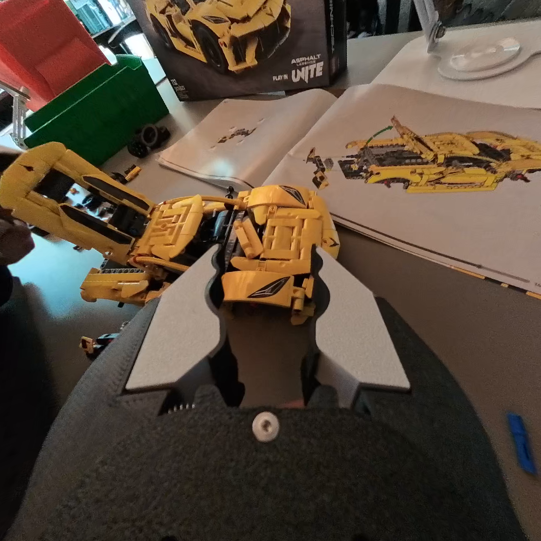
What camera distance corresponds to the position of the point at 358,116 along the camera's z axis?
26.7cm

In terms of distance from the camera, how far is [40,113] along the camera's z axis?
54.1cm

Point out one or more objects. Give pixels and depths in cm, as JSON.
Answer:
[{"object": "car", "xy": [278, 243], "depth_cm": 18.3}, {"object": "open instruction book", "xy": [410, 204], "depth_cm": 20.6}, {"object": "green bin", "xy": [96, 108], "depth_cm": 45.5}, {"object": "cover", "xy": [58, 199], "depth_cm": 17.6}]

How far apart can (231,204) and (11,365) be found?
30.1cm

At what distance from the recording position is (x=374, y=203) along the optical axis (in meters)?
0.218

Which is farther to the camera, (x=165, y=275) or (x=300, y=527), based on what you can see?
(x=165, y=275)

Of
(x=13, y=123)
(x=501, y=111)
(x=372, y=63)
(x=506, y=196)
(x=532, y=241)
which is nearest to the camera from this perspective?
(x=532, y=241)

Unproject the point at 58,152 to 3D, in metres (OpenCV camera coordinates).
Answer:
(-0.163, -0.090, 0.175)

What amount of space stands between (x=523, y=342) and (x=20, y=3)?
132.7cm

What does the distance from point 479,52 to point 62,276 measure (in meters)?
0.618

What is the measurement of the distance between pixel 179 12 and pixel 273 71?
0.185 metres

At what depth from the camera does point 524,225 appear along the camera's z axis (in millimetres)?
168

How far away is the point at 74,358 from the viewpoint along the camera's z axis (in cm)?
25.0

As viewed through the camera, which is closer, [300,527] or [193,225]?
[300,527]

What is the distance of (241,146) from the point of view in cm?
33.9

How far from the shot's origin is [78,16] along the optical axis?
3.167 meters

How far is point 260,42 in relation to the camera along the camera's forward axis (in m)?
0.356

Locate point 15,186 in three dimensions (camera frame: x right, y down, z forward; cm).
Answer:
(-17.4, -5.7, 15.5)
